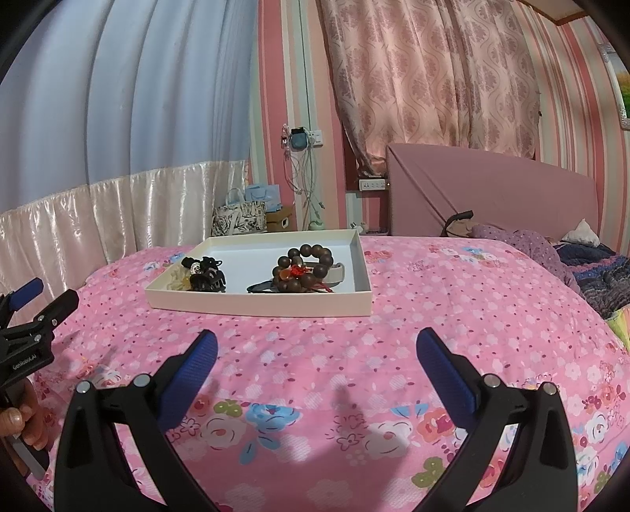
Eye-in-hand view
How far away from the viewer does the red knot at (296, 269) sit?
=> 12.6 in
How far away from the viewer does the pink headboard at (491, 196) sit?
=> 43.0 in
How far away from the viewer does the shallow white tray at (259, 305) sit?
=> 11.2 in
How far away from the viewer does the surface at (337, 217) sit?
=> 54.3 in
